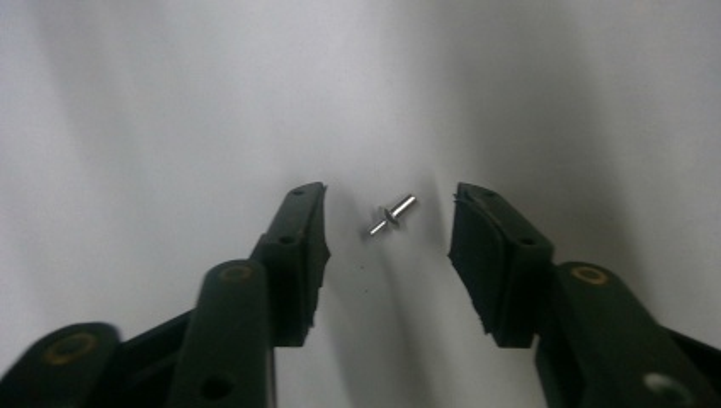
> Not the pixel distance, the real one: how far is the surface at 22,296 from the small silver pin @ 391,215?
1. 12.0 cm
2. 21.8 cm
1
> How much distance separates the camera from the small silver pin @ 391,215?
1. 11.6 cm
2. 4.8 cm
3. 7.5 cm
1
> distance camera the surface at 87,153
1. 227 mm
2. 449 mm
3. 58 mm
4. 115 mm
4
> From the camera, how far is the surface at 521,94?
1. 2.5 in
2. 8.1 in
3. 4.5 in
3
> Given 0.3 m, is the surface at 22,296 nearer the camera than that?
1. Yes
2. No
1
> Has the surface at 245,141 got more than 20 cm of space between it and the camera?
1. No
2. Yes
1
